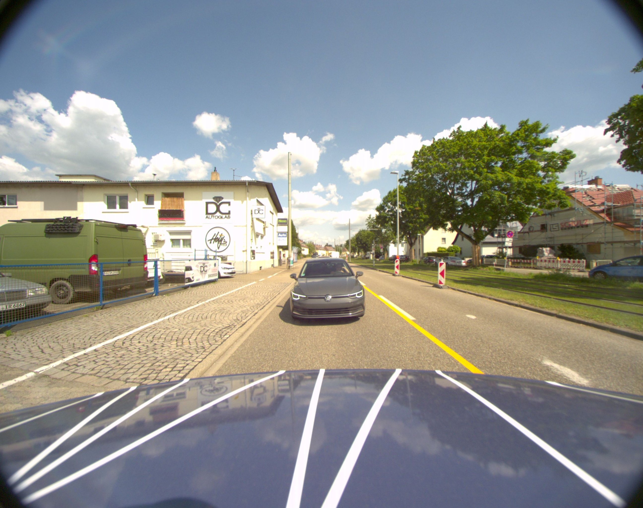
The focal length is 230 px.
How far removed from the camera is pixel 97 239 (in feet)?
22.5

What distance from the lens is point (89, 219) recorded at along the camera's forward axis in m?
17.9

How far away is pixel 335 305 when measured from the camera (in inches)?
185

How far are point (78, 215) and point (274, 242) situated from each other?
16.2m

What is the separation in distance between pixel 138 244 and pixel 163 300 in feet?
7.58

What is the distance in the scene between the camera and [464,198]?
2802cm

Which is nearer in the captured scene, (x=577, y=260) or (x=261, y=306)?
(x=261, y=306)

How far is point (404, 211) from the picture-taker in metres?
38.4

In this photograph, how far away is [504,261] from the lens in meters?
32.0

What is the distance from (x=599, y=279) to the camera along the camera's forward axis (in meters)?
12.5

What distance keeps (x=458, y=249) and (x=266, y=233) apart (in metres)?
38.0

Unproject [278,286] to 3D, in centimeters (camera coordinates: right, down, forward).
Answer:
(-230, 158, 1183)

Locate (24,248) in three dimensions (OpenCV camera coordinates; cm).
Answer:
(-878, -23, 665)

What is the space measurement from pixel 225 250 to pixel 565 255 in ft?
117

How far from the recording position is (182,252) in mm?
17933

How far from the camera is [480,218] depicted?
19.4m

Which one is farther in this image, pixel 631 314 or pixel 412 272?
pixel 412 272

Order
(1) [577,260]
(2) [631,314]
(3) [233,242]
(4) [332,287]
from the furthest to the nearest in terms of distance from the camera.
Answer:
(1) [577,260] > (3) [233,242] > (2) [631,314] > (4) [332,287]

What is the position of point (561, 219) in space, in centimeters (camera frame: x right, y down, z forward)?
(2932, -460, 2775)

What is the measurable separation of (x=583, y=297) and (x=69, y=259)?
58.0ft

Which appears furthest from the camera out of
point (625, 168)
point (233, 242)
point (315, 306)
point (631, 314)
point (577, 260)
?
point (577, 260)

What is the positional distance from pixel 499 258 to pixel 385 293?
108 ft

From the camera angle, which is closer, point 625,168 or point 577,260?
point 625,168
